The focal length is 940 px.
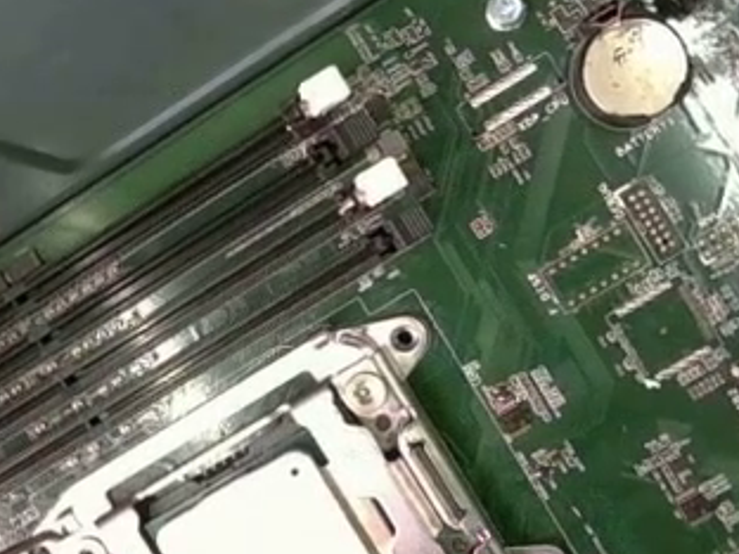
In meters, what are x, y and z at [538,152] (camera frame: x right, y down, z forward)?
(0.034, -0.025, 0.196)

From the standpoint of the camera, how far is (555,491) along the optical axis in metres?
0.20

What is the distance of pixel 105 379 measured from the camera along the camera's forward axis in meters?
0.20

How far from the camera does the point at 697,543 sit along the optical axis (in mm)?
196

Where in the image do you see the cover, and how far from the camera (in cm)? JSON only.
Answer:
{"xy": [432, 486], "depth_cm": 19.1}

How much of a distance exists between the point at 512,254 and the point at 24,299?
0.342 feet

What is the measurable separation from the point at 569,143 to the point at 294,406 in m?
0.08

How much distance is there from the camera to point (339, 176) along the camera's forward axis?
7.65 inches

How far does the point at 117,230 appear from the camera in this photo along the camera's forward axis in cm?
19.8

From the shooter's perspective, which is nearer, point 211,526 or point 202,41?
point 202,41

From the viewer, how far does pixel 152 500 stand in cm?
19.7

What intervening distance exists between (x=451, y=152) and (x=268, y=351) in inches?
2.21

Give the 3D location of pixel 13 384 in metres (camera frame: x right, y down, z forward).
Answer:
(-0.078, 0.024, 0.200)

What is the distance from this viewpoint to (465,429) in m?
0.20

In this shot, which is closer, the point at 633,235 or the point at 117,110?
the point at 117,110

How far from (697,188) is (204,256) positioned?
0.10 metres

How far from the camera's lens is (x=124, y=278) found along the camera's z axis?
0.20 meters

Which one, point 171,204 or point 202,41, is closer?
point 202,41
